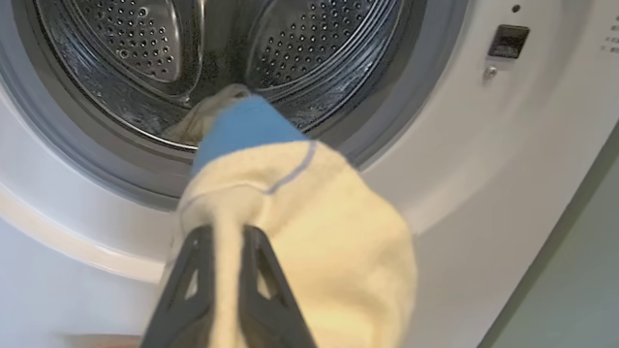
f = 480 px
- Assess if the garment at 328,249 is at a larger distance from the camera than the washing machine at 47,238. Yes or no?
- no
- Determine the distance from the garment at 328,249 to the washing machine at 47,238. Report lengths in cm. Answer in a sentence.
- The real-world distance between the garment at 328,249 and the washing machine at 47,238 is approximately 37.4 cm.
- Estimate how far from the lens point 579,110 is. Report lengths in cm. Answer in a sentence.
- The distance between the lens and point 579,110 is 36.4 cm.
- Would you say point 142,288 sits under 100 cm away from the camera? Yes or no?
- yes
